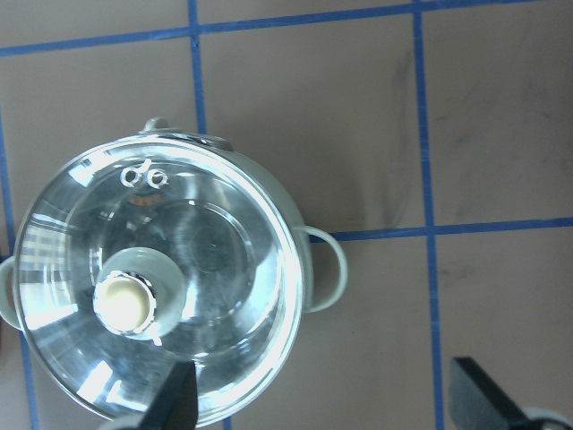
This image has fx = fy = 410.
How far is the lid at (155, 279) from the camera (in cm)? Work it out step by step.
Real size ≈ 23.3 cm
Edge pixels: (16, 279), (301, 279)
Size in pixels = 301 − 16 = 285 px
Distance = focal length × real size / size in pixels = 410 × 23.3 / 285 = 33.5 cm
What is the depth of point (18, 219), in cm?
48.1
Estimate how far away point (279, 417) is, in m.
0.478
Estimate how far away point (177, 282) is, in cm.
30.5
